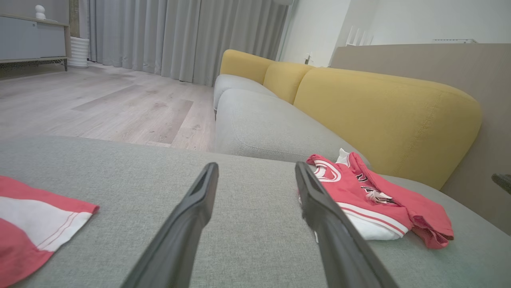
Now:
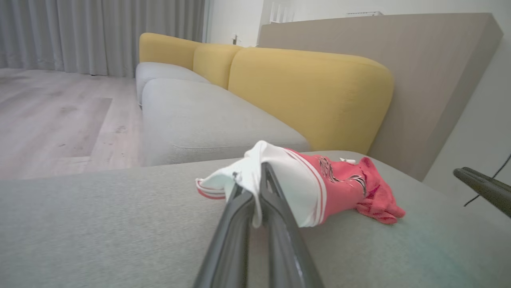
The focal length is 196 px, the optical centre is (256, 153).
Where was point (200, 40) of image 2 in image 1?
[274, 58]
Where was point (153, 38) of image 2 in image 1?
[234, 54]
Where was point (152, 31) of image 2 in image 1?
[234, 48]
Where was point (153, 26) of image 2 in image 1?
[236, 44]
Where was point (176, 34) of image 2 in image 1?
[254, 52]
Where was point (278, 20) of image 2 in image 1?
[354, 43]
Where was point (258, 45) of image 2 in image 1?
[330, 66]
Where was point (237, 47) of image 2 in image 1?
[309, 66]
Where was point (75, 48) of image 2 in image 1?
[172, 58]
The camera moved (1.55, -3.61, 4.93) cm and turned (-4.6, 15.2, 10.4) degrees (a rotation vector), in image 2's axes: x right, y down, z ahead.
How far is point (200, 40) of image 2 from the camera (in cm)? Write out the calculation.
Match in image 1: (274, 58)
Lens distortion: small
With the camera's turn undone = (274, 58) rotated by (4.6, -15.2, -10.4) degrees = (201, 38)
Shift in y = 38 − 40 = -2 px, too small to triangulate
Estimated depth ≈ 317.5 cm
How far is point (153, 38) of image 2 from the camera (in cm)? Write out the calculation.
Match in image 1: (234, 54)
Lens distortion: small
With the camera's turn undone = (234, 54) rotated by (4.6, -15.2, -10.4) degrees = (154, 35)
Shift in y = 35 − 38 = -3 px, too small to triangulate
Estimated depth ≈ 220.9 cm
